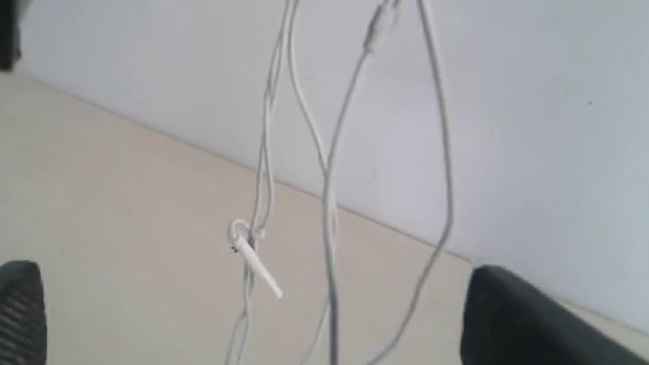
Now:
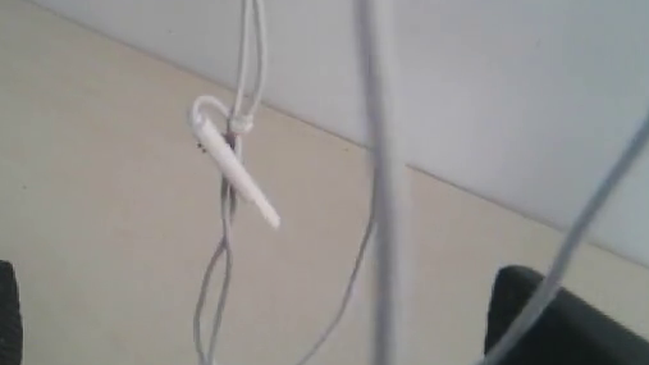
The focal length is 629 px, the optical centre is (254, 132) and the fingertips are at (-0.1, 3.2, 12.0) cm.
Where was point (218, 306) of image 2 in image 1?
[239, 356]
